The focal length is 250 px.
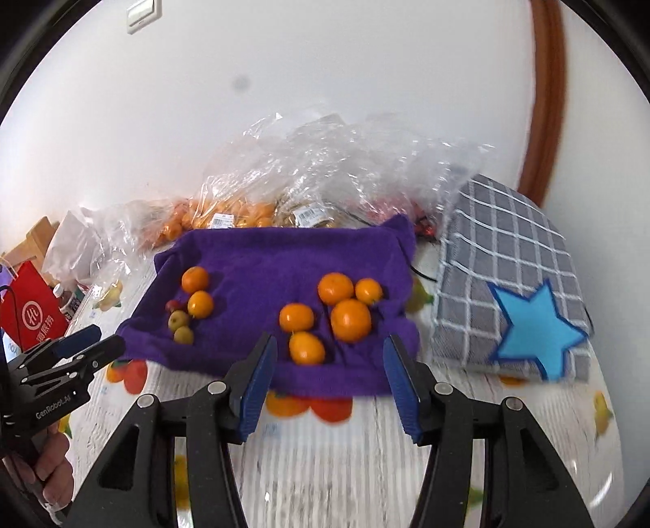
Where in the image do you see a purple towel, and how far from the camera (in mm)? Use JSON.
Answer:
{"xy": [284, 256], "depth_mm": 359}

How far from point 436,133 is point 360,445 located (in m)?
0.508

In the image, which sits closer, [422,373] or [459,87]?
[422,373]

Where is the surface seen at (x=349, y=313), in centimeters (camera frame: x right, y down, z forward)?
(1.9, 3.7, 24.0)

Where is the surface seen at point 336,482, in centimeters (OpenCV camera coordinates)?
(0.5, 17.5, 15.8)

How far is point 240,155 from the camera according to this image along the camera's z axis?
391 millimetres

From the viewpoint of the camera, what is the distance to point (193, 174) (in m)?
0.445

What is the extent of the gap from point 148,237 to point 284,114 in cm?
33.5

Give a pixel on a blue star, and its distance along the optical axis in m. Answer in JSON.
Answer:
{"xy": [536, 330], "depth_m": 0.216}

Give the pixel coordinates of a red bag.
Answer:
[29, 317]

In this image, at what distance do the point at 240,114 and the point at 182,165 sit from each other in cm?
17.2

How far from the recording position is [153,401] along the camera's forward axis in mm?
60

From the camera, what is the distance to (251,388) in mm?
76

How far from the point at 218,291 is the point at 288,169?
235 millimetres

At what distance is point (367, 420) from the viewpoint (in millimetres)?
199

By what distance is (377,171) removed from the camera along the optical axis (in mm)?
344

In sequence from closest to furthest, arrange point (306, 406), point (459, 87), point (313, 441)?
1. point (313, 441)
2. point (306, 406)
3. point (459, 87)

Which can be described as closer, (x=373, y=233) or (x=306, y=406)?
(x=306, y=406)

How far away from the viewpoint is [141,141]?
37.5 cm

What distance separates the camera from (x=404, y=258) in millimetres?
305
